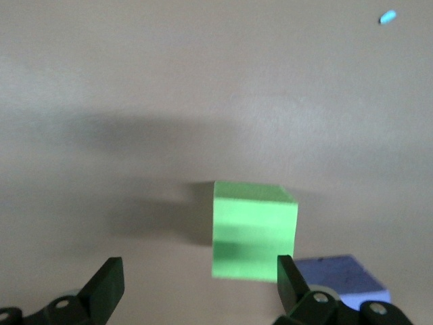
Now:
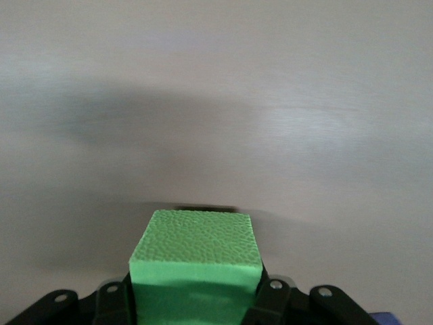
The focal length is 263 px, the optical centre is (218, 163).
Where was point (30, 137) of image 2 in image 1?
[63, 127]
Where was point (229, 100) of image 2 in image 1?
[210, 90]
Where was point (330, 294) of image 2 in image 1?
on the gripper
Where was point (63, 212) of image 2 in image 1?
[89, 184]
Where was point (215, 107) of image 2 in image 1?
[199, 97]
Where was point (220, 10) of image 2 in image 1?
[199, 25]
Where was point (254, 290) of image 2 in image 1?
on the gripper
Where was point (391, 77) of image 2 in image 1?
[330, 65]
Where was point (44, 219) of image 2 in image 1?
[74, 190]
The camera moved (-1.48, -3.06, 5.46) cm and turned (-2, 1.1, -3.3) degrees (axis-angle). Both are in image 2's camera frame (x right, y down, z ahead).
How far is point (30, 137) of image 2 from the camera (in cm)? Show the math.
In image 1: (63, 127)
Lens distortion: small
Without the rotation = (63, 127) rotated by (2, -1.1, 3.3) degrees = (58, 108)
Parallax in y = 108 - 137 = -29 px
Pixels from centre = 108 - 163 = -55 px
Depth = (focal length * move down - pixels from centre * move ahead) / parallax = (263 * (-3.06) - (-55) * 5.46) / (-29) = (-804.78 - (-300.3)) / (-29) = -504.48 / (-29) = 17.4 cm
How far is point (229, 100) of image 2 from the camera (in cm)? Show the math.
In image 1: (210, 90)
Lens distortion: small
Without the rotation = (210, 90) rotated by (2, -1.1, 3.3) degrees = (209, 79)
Parallax in y = 79 - 100 = -21 px
Pixels from centre = 79 - 163 = -84 px
Depth = (focal length * move down - pixels from centre * move ahead) / parallax = (263 * (-3.06) - (-84) * 5.46) / (-21) = (-804.78 - (-458.64)) / (-21) = -346.14 / (-21) = 16.5 cm
